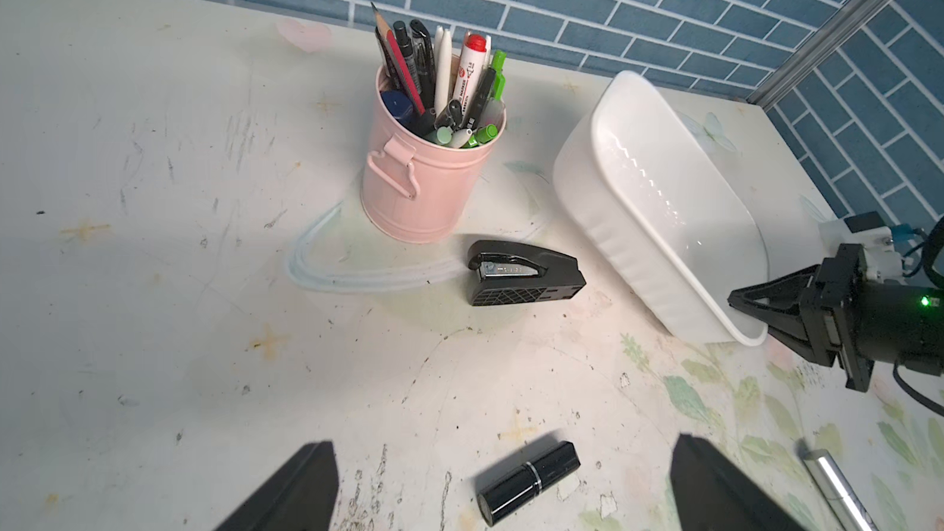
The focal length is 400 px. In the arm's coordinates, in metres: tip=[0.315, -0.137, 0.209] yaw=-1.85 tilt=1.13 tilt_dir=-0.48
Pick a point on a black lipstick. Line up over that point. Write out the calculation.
Black lipstick: at (529, 480)
Going straight down, the gripper lands at: (377, 495)
Gap right in the picture ≈ 0.096 m
Gap up in the picture ≈ 0.009 m
Picture right, in the arm's axes = (cos(yaw), sin(yaw)) = (cos(-1.85), sin(-1.85)) = (-0.276, -0.961)
Picture up, in the arm's axes = (-sin(yaw), cos(yaw)) = (0.961, -0.276)
Move = gap right · picture right + gap up · picture up = 0.096 · (-0.276, -0.961) + 0.009 · (0.961, -0.276) = (-0.018, -0.095) m
New position = tip + move = (0.315, -0.137) + (-0.018, -0.095) = (0.297, -0.232) m
Distance to move = √((-0.018)² + (-0.095)²) = 0.097 m
Lined up to begin with (within 0.02 m)? 0.097 ≥ 0.02, so no
